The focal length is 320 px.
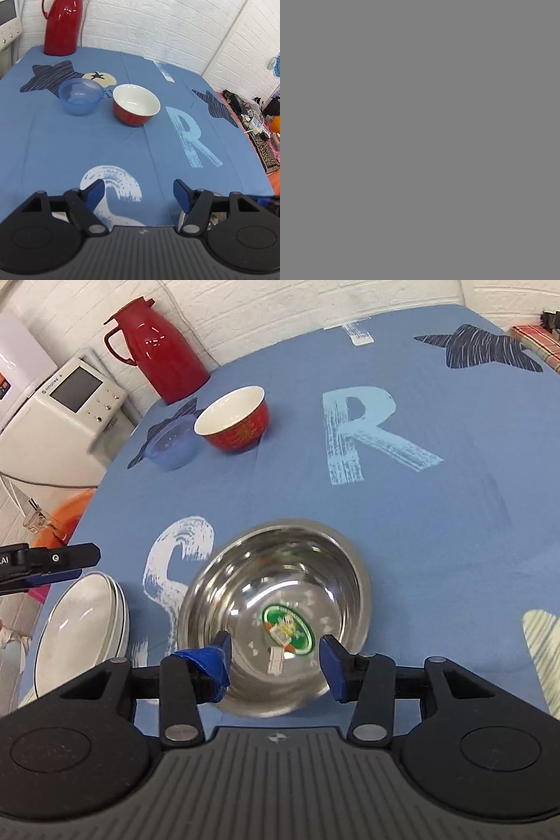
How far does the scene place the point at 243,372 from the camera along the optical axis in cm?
62.9

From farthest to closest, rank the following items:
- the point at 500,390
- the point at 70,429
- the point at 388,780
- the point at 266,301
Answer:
the point at 70,429 → the point at 266,301 → the point at 500,390 → the point at 388,780

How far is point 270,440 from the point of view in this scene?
1.347ft

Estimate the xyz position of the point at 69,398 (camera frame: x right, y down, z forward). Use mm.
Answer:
(-544, -420, 624)

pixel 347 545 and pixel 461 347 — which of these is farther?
pixel 461 347

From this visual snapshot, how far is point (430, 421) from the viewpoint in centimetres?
31.1

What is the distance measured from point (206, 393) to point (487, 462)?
60.3cm

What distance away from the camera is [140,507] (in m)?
0.47

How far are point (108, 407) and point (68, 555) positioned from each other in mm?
735

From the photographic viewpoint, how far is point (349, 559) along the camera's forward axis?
209mm

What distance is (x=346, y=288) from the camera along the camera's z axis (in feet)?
1.76

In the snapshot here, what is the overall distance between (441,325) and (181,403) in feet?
1.98

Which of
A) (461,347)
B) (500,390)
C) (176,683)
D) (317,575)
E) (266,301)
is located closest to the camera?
(176,683)

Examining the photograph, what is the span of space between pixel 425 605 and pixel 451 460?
0.15 meters

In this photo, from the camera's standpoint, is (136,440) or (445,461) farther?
(136,440)

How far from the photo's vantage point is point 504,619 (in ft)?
0.60

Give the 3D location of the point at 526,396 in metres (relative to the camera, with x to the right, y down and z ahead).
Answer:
(0.304, -0.201, 0.269)

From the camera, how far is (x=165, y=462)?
1.513ft

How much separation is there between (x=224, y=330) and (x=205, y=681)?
2.762 ft

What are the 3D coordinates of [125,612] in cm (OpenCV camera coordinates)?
(-15.9, 5.4, 30.4)

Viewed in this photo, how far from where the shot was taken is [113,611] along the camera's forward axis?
11.37 inches

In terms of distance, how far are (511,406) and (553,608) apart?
0.25 meters

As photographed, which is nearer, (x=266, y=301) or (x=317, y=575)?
(x=317, y=575)
